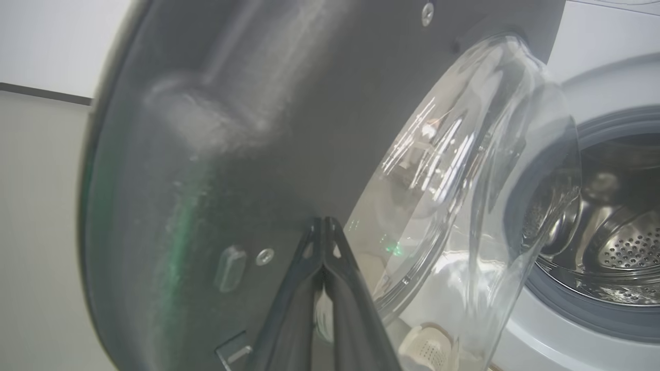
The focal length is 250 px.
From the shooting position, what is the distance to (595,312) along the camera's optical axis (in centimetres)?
35.7

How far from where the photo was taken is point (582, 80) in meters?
0.295

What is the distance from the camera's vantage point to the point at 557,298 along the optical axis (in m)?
0.388

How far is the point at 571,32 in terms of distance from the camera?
11.38 inches

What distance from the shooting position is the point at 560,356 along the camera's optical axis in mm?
383

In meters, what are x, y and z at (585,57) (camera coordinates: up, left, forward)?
(0.147, -0.303, 0.285)

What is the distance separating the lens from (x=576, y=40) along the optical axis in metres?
0.288

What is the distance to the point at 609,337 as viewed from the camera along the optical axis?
0.345m

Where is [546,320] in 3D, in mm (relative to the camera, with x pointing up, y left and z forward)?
(-225, -349, 397)

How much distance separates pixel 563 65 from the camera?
30.2cm

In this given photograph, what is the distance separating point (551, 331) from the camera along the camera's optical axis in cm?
39.1

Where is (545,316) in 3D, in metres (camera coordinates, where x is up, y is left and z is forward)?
(-0.218, -0.348, 0.397)
